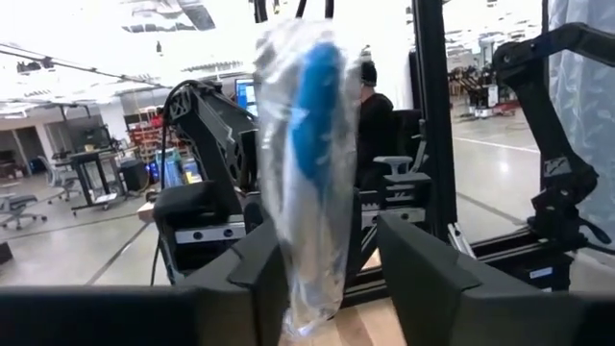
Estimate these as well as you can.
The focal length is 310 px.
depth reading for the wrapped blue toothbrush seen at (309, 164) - 0.08 meters
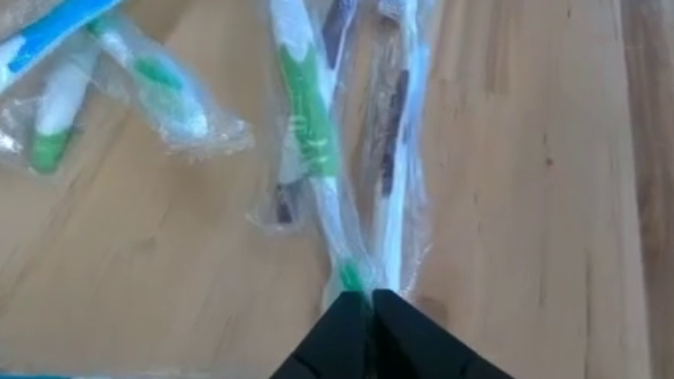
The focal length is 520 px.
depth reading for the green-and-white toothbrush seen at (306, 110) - 0.17 meters
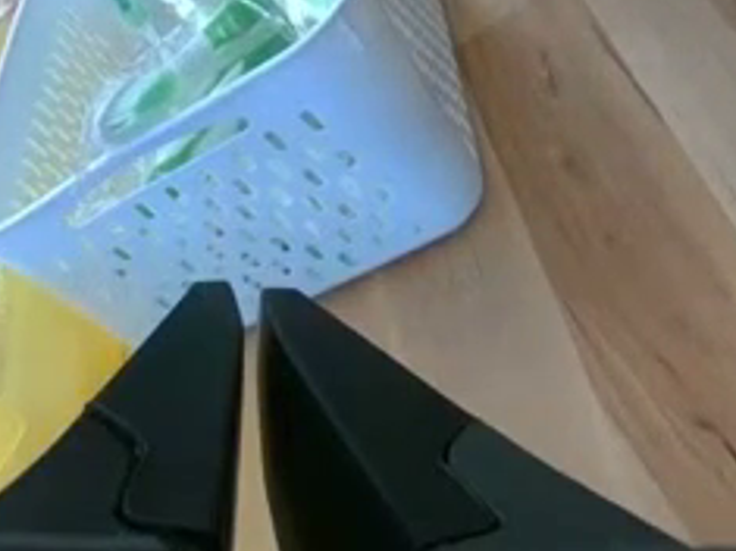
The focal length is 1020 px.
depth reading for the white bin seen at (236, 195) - 0.27 meters
